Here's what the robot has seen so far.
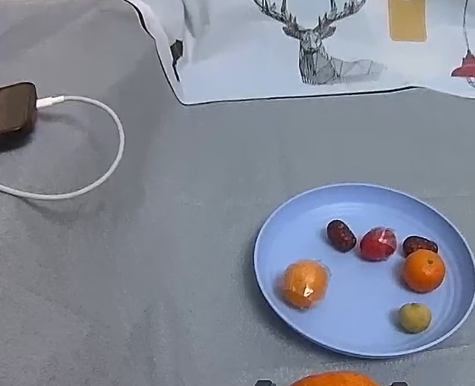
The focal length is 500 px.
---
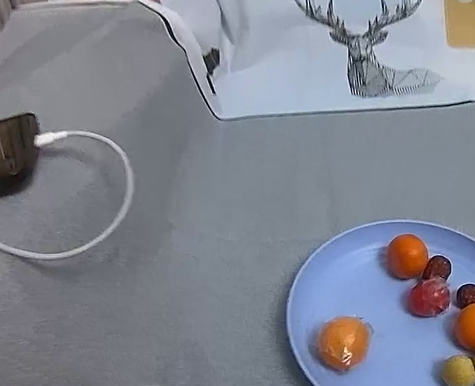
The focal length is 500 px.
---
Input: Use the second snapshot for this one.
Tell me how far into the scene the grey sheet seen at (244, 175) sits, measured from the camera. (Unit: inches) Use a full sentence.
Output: The grey sheet seen at (244, 175) is at a depth of 20.3 inches.
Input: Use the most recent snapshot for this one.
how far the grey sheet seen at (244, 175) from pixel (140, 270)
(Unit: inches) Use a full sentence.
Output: The real-world distance between the grey sheet seen at (244, 175) and pixel (140, 270) is approximately 7.1 inches.
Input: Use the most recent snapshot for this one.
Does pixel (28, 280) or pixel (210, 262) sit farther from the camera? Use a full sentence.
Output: Between pixel (210, 262) and pixel (28, 280), the one that lies farther from the camera is pixel (210, 262).
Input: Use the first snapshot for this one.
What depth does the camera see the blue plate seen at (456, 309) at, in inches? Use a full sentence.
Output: Seen from the camera, the blue plate seen at (456, 309) lies at a depth of 14.8 inches.
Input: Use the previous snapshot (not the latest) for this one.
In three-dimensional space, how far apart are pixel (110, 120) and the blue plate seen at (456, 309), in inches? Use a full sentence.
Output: The Euclidean distance from pixel (110, 120) to the blue plate seen at (456, 309) measures 13.1 inches.
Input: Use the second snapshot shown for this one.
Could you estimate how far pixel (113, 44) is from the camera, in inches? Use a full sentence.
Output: The depth at pixel (113, 44) is 17.8 inches.
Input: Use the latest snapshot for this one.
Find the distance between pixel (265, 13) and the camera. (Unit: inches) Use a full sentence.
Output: The depth at pixel (265, 13) is 24.9 inches.
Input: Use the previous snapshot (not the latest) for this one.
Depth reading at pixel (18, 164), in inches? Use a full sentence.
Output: The range from the camera to pixel (18, 164) is 13.2 inches.
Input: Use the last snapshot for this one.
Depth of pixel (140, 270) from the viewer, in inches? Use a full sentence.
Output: Seen from the camera, pixel (140, 270) lies at a depth of 14.8 inches.
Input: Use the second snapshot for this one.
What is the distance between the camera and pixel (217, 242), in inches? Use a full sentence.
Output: Relative to the camera, pixel (217, 242) sits at a depth of 17.5 inches.
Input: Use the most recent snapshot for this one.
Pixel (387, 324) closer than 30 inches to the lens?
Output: yep
